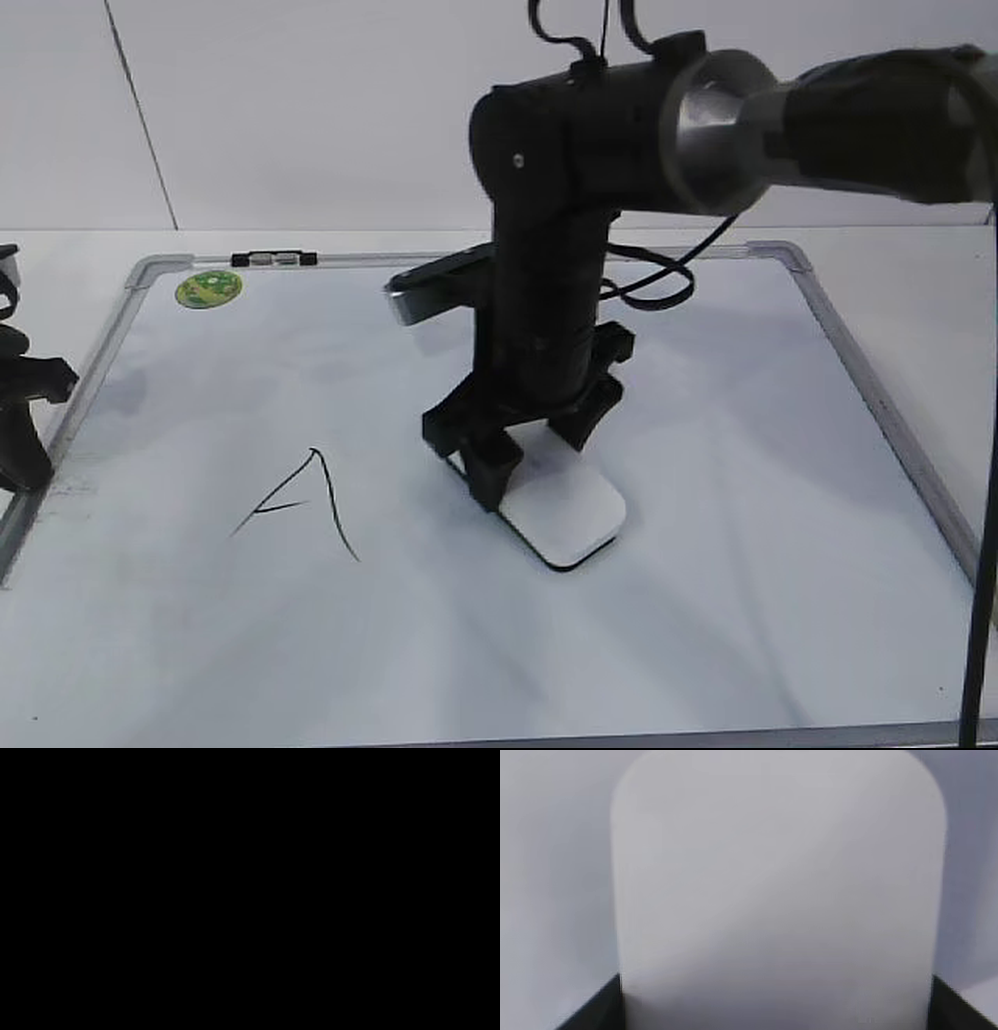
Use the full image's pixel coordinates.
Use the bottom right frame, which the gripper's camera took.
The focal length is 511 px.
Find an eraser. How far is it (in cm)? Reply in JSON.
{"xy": [776, 902], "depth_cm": 9.8}
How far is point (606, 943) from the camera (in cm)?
14.1
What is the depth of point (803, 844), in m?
0.10
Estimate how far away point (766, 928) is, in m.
0.10
